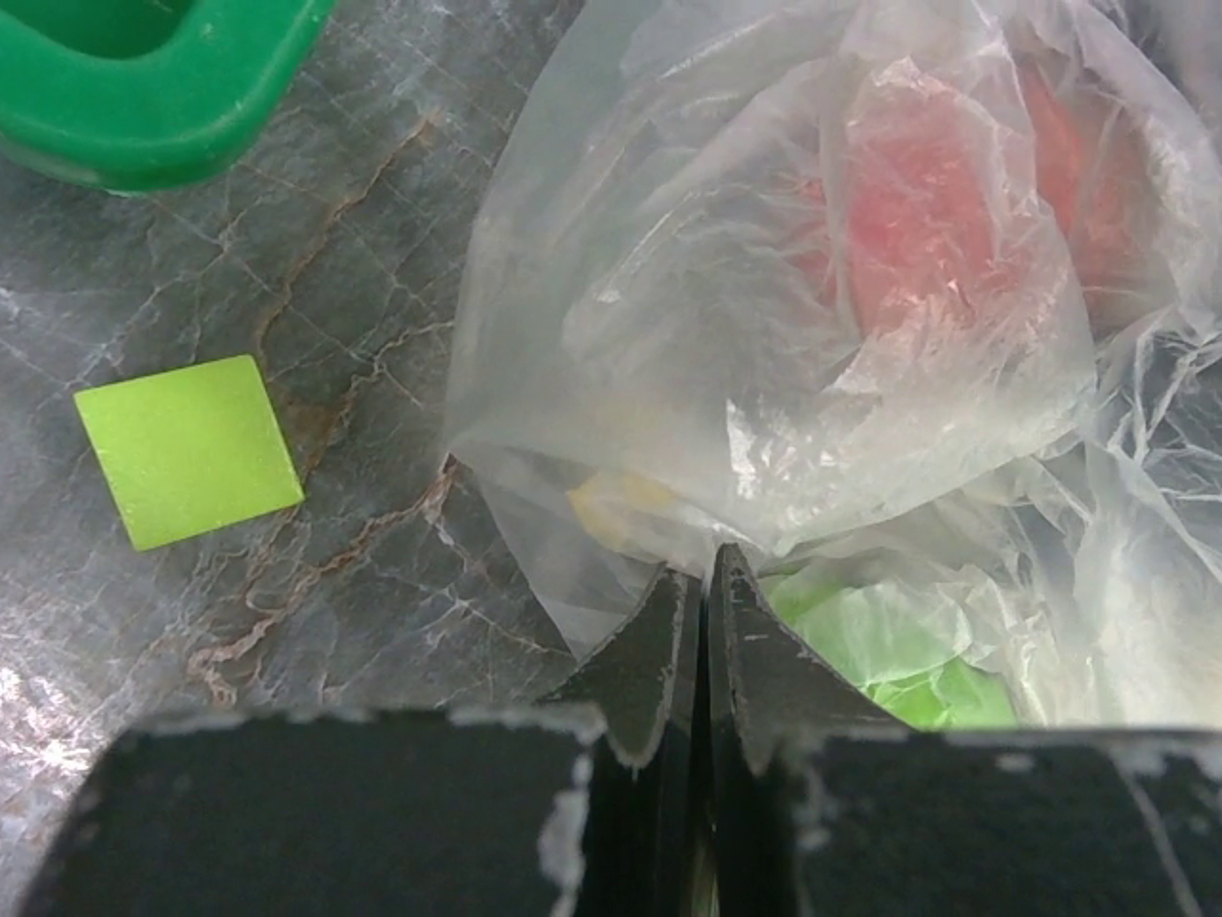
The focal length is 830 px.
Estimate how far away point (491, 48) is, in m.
0.18
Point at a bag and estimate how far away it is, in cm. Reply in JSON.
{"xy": [820, 209], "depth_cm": 18.0}
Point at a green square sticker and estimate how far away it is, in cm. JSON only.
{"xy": [184, 430], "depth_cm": 12.5}
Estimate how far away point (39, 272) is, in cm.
13.4
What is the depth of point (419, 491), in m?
0.17
